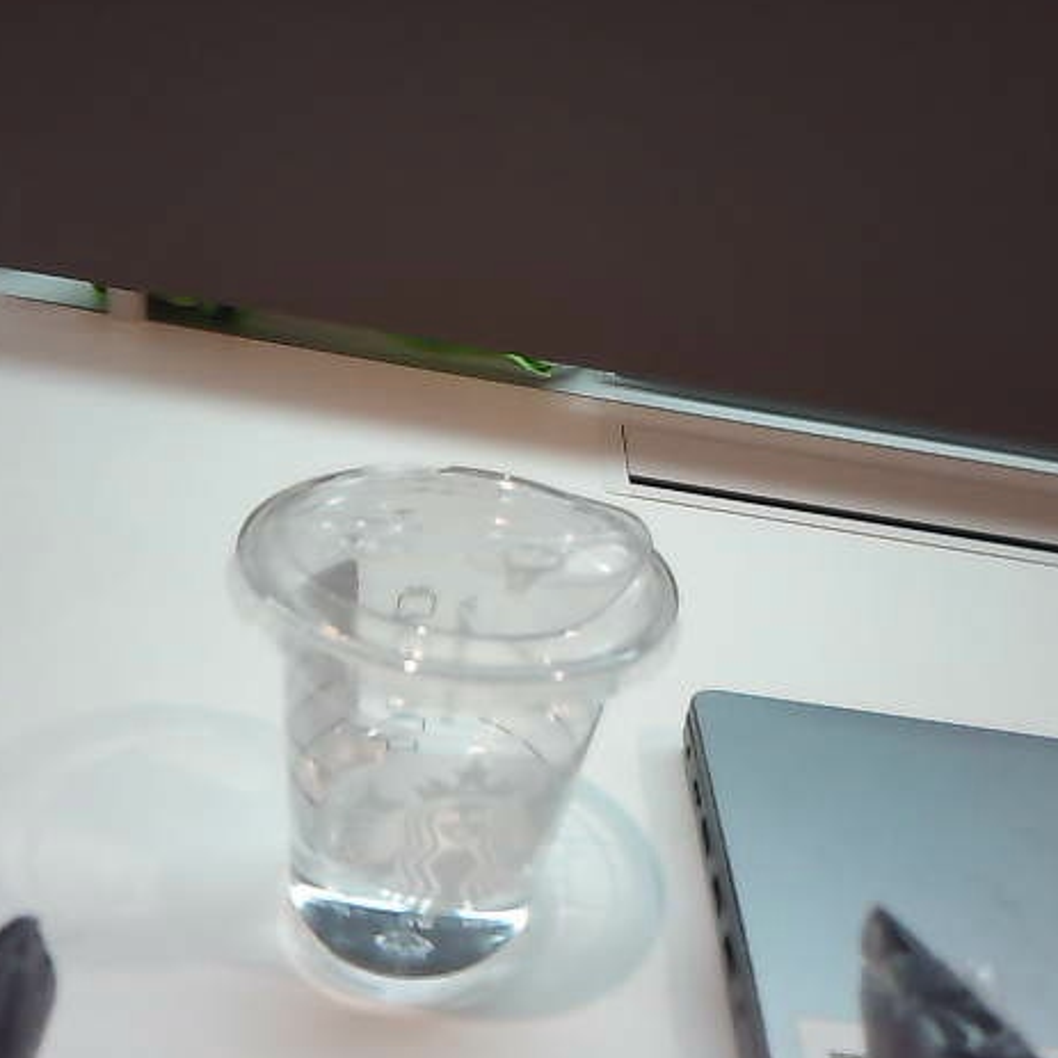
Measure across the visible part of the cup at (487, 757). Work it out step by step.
Actual span ≈ 12.1 cm
Opposite edges: (438, 468), (517, 934)
Span in pixels = sqrt((517 - 438)^2 + (934 - 468)^2) = 473 px
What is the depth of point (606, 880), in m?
0.29
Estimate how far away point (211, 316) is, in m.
0.67
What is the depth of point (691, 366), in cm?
65.9
